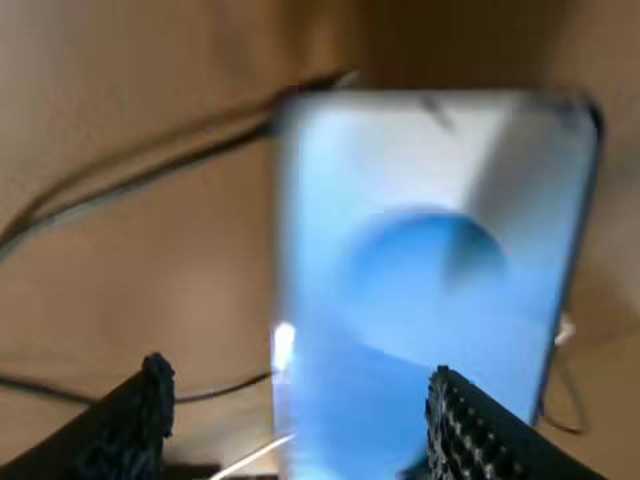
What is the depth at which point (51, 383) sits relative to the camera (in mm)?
271

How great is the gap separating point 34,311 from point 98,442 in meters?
0.171

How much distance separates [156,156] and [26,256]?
7.5 centimetres

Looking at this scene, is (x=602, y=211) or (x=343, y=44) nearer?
(x=343, y=44)

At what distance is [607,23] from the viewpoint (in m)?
0.172

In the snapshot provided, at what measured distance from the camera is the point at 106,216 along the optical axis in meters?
0.170

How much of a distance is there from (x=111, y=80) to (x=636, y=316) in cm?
86.8

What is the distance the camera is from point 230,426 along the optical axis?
49.4 centimetres

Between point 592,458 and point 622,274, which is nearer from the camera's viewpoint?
point 622,274

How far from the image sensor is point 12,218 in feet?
0.508

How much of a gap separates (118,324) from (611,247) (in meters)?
0.413

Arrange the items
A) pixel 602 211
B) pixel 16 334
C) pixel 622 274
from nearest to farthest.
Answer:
pixel 16 334, pixel 602 211, pixel 622 274

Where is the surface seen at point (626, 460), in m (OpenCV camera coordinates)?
(0.527, 0.381, 0.763)

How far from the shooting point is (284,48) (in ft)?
0.448

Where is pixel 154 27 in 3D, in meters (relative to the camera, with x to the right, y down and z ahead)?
(-0.046, -0.059, 0.118)

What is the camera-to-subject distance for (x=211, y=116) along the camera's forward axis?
5.83 inches

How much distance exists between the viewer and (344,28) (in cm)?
13.8
